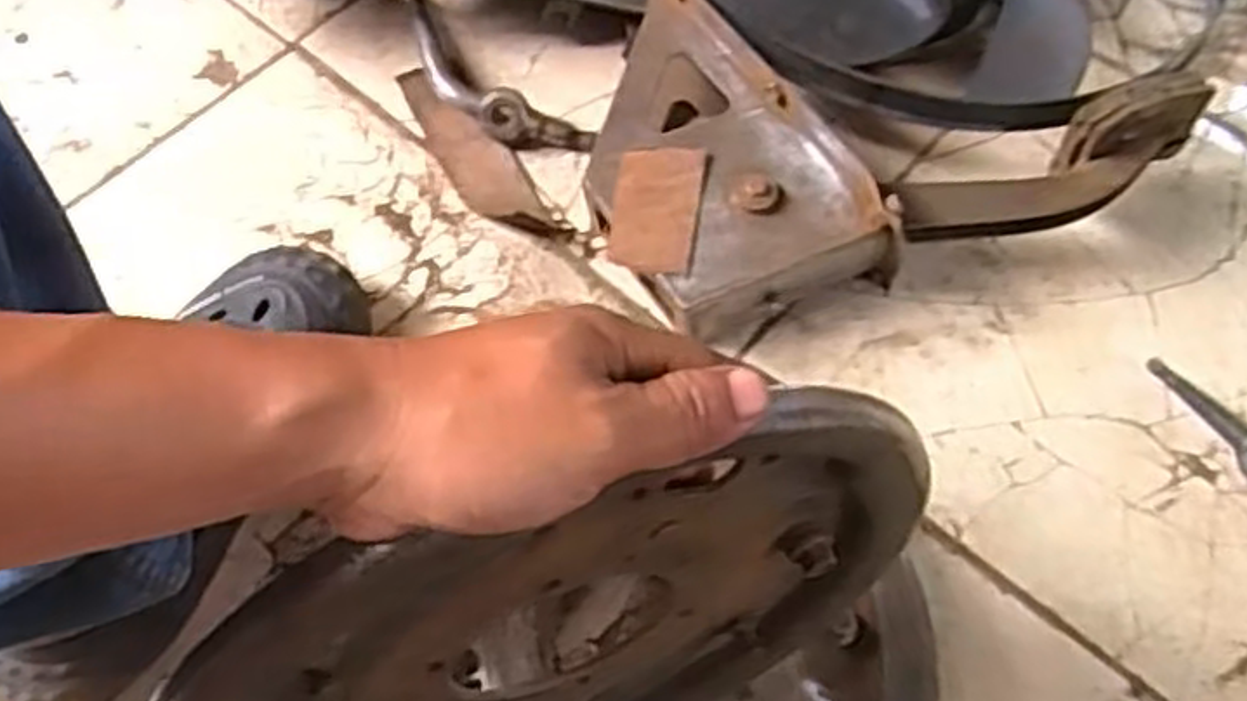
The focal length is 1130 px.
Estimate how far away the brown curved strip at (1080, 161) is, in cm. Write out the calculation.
Edge pixels: (901, 231), (1213, 93)
True size ≈ 20.9 cm
Apparent size = √((1213 − 901)² + (231 − 93)²) = 341 px
Depth = focal length × true size ÷ apparent size = 1130 × 20.9 ÷ 341 = 69.3 cm
